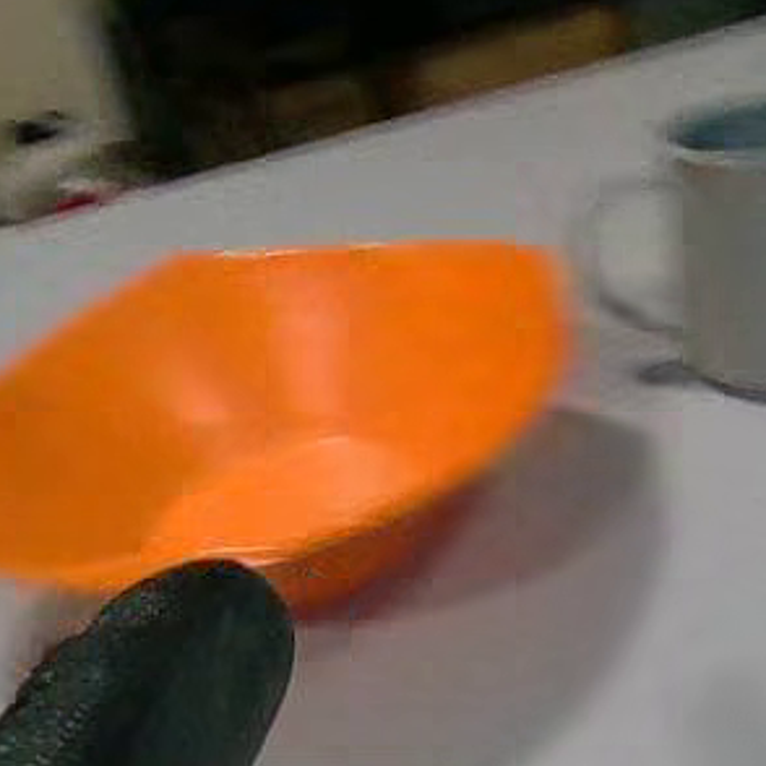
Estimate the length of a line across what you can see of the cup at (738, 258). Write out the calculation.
Actual size ≈ 9.9 cm
Edges: (733, 390), (746, 99)
Size in the image = √((746 − 733)² + (390 − 99)²) = 291 px
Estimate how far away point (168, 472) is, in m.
0.344
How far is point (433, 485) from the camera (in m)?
0.245
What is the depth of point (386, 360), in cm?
35.1
